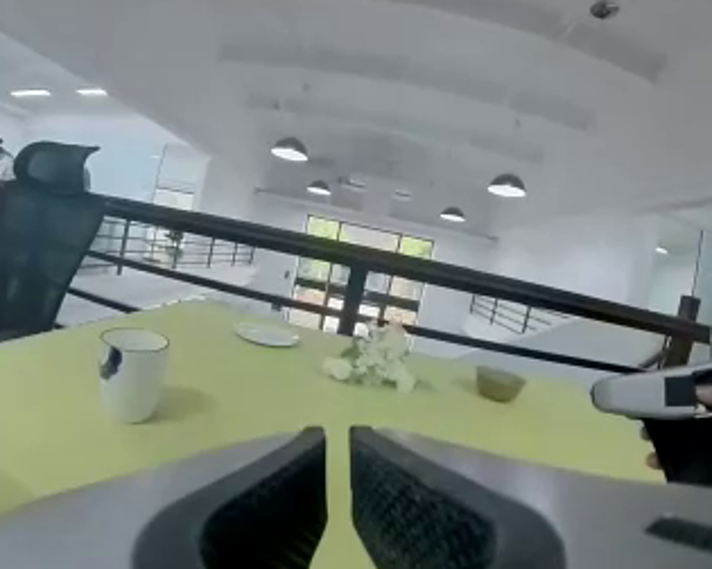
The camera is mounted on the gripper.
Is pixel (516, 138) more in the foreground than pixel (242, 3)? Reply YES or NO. NO.
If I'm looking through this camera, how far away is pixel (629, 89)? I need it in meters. 3.09
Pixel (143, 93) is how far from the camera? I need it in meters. 3.26
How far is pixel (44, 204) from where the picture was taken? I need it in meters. 0.77
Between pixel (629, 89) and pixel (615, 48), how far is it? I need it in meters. 0.66
